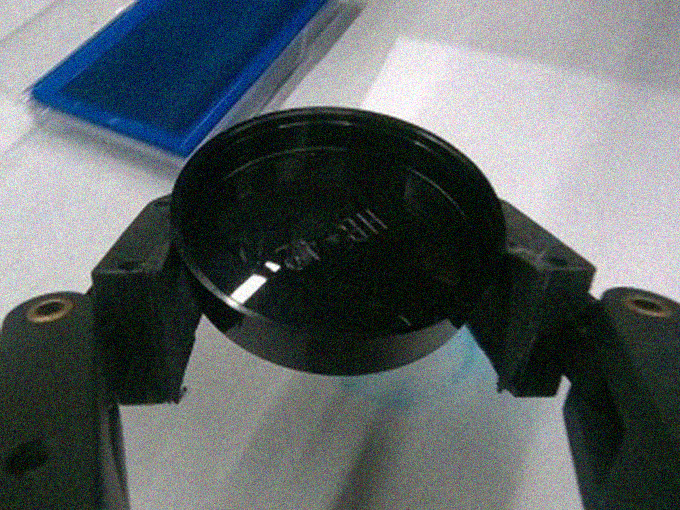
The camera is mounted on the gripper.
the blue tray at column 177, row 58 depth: 7.5 inches
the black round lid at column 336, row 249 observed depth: 3.0 inches
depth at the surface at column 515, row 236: 2.9 inches
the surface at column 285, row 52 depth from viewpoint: 7.7 inches
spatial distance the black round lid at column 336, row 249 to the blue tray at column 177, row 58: 6.2 inches
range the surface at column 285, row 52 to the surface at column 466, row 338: 5.5 inches
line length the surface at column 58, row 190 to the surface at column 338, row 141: 5.5 inches
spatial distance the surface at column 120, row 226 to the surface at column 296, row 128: 4.2 inches
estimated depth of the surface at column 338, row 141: 3.4 inches
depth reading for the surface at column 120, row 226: 6.3 inches
